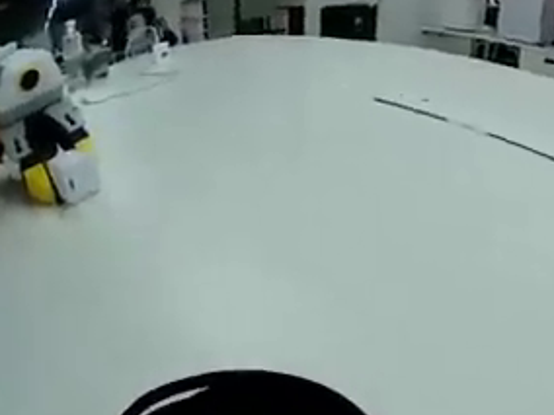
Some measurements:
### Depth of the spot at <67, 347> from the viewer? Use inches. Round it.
About 7 in

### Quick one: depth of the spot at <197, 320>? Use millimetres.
About 185 mm

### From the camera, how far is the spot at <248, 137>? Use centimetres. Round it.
About 42 cm

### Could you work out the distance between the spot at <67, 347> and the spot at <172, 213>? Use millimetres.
About 128 mm

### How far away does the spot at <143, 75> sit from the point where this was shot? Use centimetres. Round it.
About 103 cm

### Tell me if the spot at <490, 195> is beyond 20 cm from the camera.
Yes

